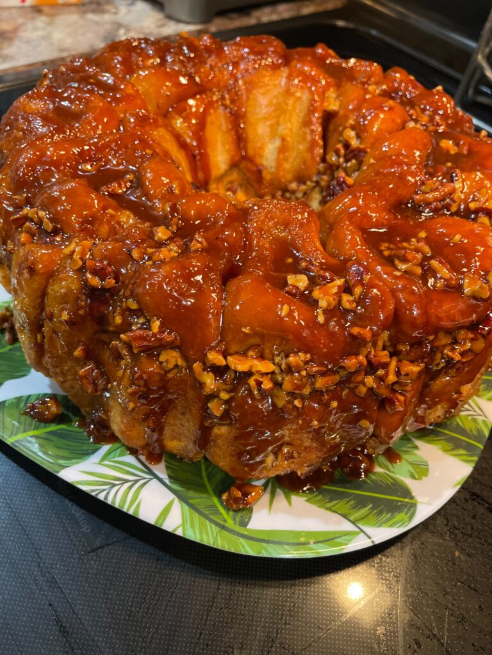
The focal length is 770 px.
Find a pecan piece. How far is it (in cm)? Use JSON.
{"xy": [148, 339], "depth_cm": 30.2}
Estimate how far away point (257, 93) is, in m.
0.421
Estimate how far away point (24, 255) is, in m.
0.324
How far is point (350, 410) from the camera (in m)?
0.326
